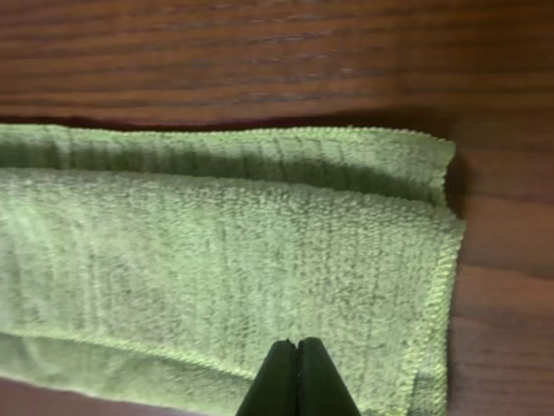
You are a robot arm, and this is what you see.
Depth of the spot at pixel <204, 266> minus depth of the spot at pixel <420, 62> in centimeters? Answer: 2.2 centimetres.
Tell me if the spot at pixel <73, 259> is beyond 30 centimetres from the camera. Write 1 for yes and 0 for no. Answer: 0
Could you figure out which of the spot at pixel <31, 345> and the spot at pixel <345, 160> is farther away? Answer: The spot at pixel <31, 345>.
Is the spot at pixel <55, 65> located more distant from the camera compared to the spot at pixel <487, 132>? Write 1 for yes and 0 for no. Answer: 1
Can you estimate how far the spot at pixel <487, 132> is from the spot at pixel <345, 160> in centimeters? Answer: 4.7 centimetres.
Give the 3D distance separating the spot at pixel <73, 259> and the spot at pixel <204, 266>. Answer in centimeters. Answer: 6.0 centimetres.
